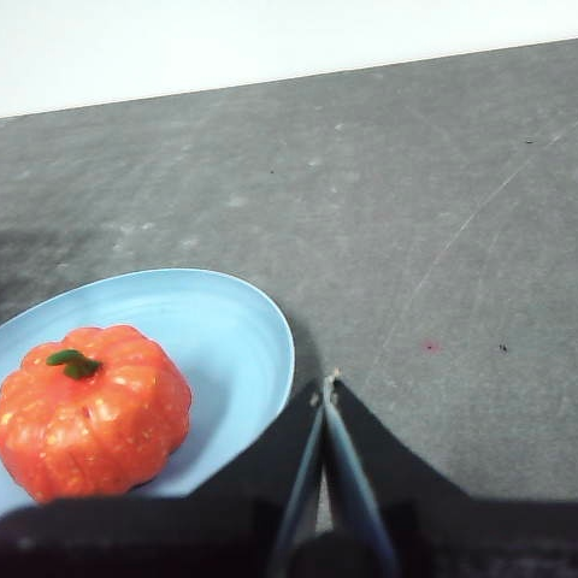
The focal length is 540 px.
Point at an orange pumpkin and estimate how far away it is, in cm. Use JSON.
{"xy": [89, 418], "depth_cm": 21.3}
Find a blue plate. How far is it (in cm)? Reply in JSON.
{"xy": [214, 324], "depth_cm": 32.5}
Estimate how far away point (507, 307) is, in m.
0.30
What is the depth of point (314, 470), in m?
0.11
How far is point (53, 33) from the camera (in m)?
0.73
